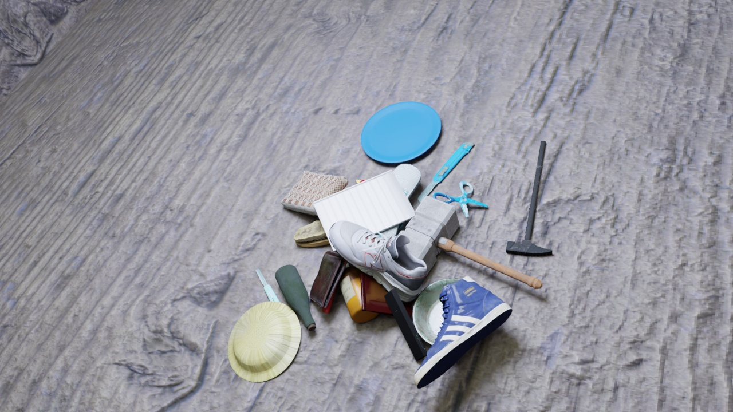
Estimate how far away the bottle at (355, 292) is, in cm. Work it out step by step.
Edge pixels: (345, 270), (367, 322)
True size parallel to the image plane ≈ 12.6 cm
Size in pixels = √((367 - 345)² + (322 - 270)²) = 56 px
Focal length ≈ 530 px
Depth = focal length × true size / size in pixels = 530 × 12.6 / 56 = 119.2 cm
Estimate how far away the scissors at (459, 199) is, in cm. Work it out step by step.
Edge pixels: (432, 195), (488, 208)
True size parallel to the image plane ≈ 13.4 cm
Size in pixels = √((488 - 432)² + (208 - 195)²) = 57 px
Depth = focal length × true size / size in pixels = 530 × 13.4 / 57 = 124.6 cm
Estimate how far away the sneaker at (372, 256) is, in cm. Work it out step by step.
Edge pixels: (333, 224), (423, 288)
True size parallel to the image plane ≈ 23.3 cm
Size in pixels = √((423 - 333)² + (288 - 224)²) = 110 px
Depth = focal length × true size / size in pixels = 530 × 23.3 / 110 = 112.3 cm
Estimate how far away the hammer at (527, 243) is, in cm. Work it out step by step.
Edge pixels: (542, 140), (548, 255)
True size parallel to the image plane ≈ 26.6 cm
Size in pixels = √((548 - 542)² + (255 - 140)²) = 115 px
Depth = focal length × true size / size in pixels = 530 × 26.6 / 115 = 122.6 cm
